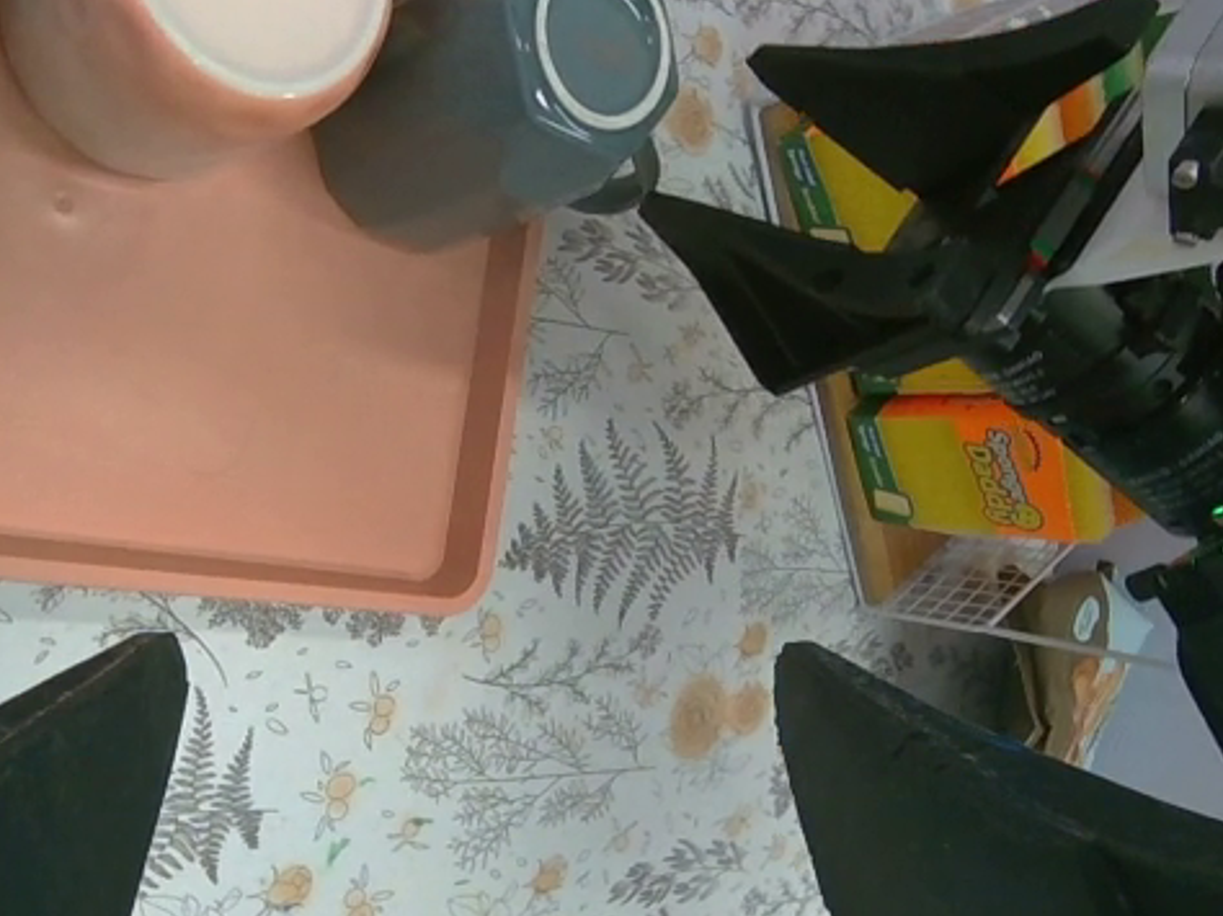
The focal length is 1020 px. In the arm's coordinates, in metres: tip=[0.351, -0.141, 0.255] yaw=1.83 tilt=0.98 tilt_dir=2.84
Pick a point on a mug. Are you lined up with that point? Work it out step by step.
Mug: at (176, 37)
Where the gripper would land if lowered straight down: (61, 542)
Error right in the image ≈ 0.005 m
Error up in the image ≈ 0.126 m
Image right, in the arm's axes = (cos(yaw), sin(yaw)) = (cos(1.83), sin(1.83)) = (-0.256, 0.967)
Image up, in the arm's axes = (-sin(yaw), cos(yaw)) = (-0.967, -0.256)
Move = error right × image right + error up × image up = 0.005 × (-0.256, 0.967) + 0.126 × (-0.967, -0.256) = (-0.123, -0.027) m
Target = tip + move = (0.351, -0.141) + (-0.123, -0.027) = (0.228, -0.168) m
Length of the move = √((-0.123)² + (-0.027)²) = 0.126 m
Lined up (within 0.02 m)? 0.126 ≥ 0.02, so no
